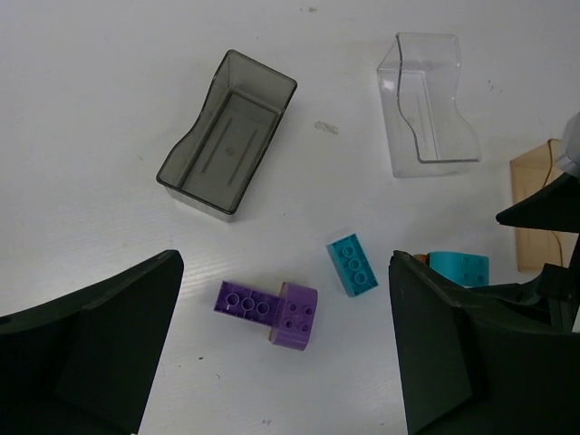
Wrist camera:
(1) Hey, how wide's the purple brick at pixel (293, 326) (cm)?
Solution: around 3.4 cm
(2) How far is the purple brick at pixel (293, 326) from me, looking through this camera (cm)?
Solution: around 33.8 cm
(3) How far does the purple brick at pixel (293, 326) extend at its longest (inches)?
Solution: around 2.3 in
